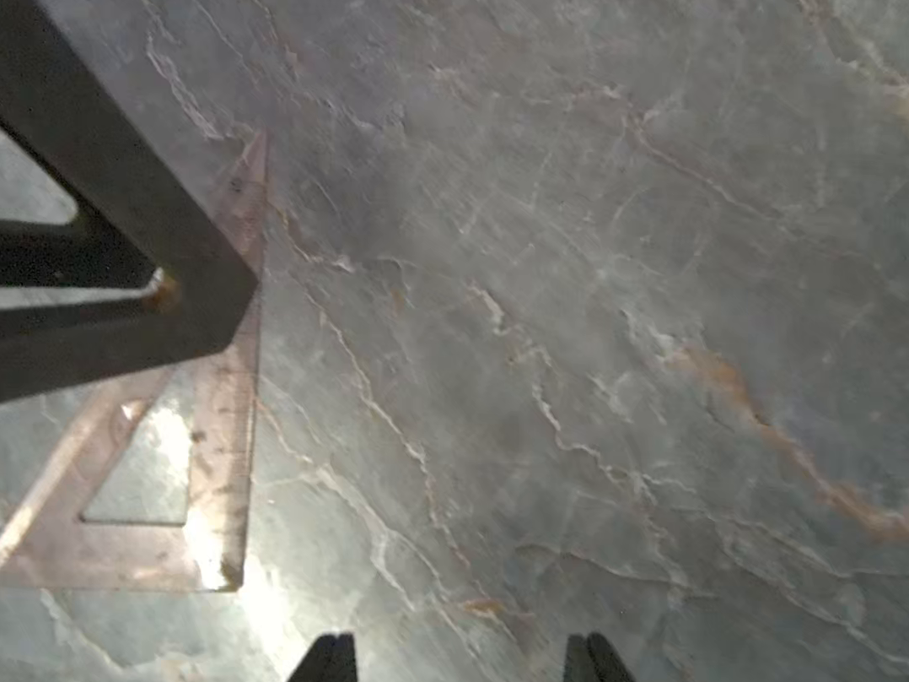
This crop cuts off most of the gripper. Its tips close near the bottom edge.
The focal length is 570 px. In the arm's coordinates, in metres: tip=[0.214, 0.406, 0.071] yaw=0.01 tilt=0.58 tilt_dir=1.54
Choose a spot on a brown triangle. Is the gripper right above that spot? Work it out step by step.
Brown triangle: at (219, 428)
Going straight down, the gripper lands at: (448, 580)
Error right in the image ≈ -0.063 m
Error up in the image ≈ 0.037 m
Image right, in the arm's axes = (cos(yaw), sin(yaw)) = (cos(0.01), sin(0.01)) = (1.000, 0.010)
Image up, in the arm's axes = (-sin(yaw), cos(yaw)) = (-0.010, 1.000)
Move = error right × image right + error up × image up = -0.063 × (1.000, 0.010) + 0.037 × (-0.010, 1.000) = (-0.063, 0.036) m
New position = tip + move = (0.214, 0.406) + (-0.063, 0.036) = (0.151, 0.442) m
Distance to move = √((-0.063)² + 0.036²) = 0.073 m
Lined up (within 0.02 m)? 0.073 ≥ 0.02, so no
